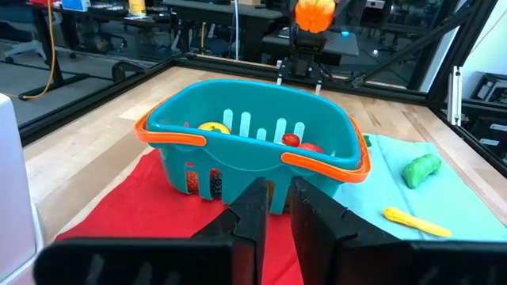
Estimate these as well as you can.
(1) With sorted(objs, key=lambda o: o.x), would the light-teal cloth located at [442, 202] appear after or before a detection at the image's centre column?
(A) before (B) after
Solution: (B)
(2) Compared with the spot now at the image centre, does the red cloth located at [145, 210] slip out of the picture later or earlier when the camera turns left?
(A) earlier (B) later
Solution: (B)
